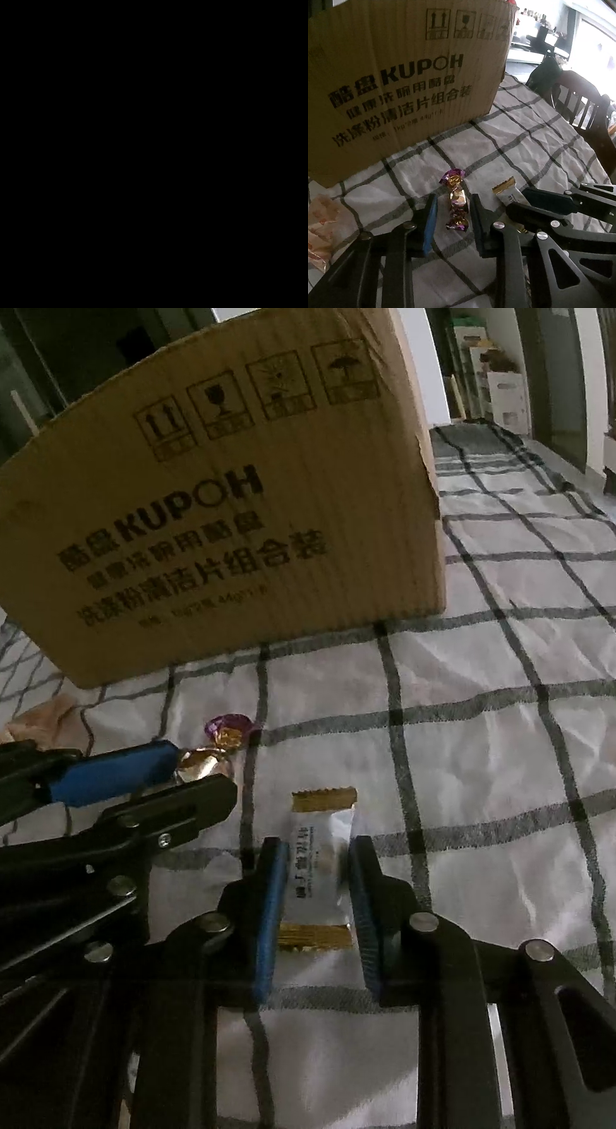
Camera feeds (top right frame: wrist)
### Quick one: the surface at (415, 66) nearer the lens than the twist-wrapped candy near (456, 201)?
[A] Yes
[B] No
[A]

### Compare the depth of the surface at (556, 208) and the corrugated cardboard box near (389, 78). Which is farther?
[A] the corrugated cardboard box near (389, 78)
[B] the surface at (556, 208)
[B]

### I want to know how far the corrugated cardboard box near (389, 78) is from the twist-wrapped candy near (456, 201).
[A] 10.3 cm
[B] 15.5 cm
[A]

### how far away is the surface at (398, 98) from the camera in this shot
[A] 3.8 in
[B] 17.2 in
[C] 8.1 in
[A]

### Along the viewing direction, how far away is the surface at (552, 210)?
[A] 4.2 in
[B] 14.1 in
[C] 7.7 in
[A]

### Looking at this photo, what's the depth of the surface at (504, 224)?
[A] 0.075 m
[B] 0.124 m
[A]

